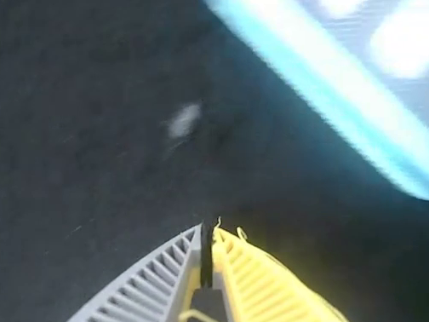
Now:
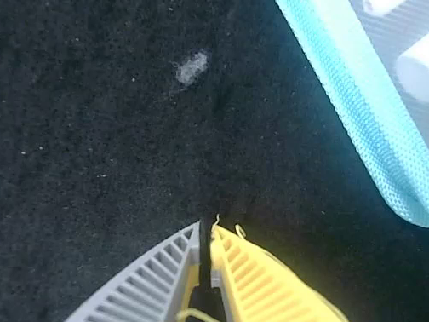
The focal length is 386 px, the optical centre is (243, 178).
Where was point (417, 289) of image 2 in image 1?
out of view
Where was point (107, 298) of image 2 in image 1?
on the gripper
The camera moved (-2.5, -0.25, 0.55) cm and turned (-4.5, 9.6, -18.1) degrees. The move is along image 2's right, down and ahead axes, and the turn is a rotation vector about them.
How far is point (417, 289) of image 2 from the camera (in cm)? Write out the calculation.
Same point in image 1: out of view, so can't triangulate
Depth ≈ 15.2 cm
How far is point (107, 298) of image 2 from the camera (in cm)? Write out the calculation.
Same point in image 1: it moves with the camera, so can't triangulate
Depth ≈ 9.9 cm
